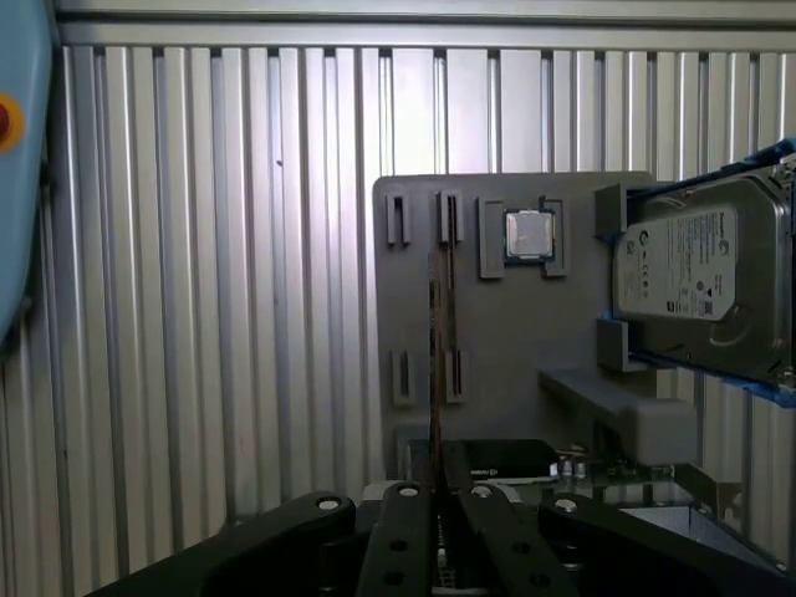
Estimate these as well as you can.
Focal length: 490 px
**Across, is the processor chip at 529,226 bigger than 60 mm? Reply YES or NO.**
NO

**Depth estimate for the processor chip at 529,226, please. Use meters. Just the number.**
0.340

